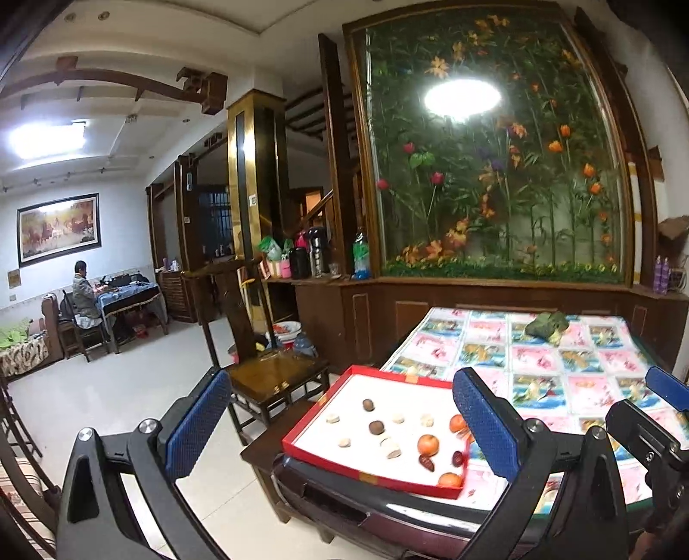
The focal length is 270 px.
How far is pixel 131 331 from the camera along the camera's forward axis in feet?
9.550

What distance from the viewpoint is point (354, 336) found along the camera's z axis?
6.094 ft

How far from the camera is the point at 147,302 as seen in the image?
2.912 metres

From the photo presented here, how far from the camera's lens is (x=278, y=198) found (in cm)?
229.4

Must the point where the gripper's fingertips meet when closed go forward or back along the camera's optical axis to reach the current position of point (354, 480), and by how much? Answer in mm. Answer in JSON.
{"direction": "forward", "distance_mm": 159}

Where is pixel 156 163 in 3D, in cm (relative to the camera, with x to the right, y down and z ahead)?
(-321.3, -221.5, 336.1)

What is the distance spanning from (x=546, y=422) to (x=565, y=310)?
1263 mm

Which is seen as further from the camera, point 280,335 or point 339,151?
point 280,335

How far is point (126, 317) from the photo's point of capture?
9.578 feet

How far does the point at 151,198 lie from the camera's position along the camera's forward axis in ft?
12.242

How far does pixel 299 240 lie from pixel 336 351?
969 mm

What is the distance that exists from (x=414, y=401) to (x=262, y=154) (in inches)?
91.44

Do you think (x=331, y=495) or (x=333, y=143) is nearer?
(x=331, y=495)

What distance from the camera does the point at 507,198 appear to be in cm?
128.1

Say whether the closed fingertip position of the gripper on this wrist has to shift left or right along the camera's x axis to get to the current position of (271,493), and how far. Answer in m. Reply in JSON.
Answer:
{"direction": "left", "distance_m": 0.236}

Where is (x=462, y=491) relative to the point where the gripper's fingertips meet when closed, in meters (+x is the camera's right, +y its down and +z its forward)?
(0.157, 0.226, 0.115)

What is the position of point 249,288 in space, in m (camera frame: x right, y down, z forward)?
(-0.838, -0.026, 2.302)

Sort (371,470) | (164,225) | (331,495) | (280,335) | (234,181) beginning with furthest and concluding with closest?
(164,225) → (234,181) → (280,335) → (371,470) → (331,495)

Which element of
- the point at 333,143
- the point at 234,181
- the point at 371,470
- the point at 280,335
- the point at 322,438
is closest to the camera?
the point at 371,470

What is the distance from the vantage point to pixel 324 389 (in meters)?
1.207

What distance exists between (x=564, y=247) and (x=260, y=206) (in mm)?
2316

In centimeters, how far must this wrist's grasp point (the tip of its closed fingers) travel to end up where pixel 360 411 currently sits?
35.5

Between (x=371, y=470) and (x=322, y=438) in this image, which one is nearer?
(x=371, y=470)

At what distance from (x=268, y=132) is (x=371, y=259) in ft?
5.141

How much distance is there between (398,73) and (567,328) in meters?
1.817

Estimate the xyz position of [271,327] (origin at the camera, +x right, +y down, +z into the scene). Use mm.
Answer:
(-382, 193, 1389)

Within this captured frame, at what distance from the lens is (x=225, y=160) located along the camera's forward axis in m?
3.420
